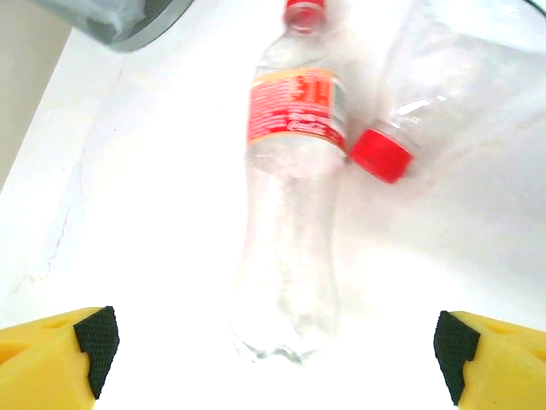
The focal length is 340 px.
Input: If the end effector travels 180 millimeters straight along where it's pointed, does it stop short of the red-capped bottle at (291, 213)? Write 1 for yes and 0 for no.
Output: 0
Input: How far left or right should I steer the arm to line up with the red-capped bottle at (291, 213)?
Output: Probably 9 millimeters to the right.
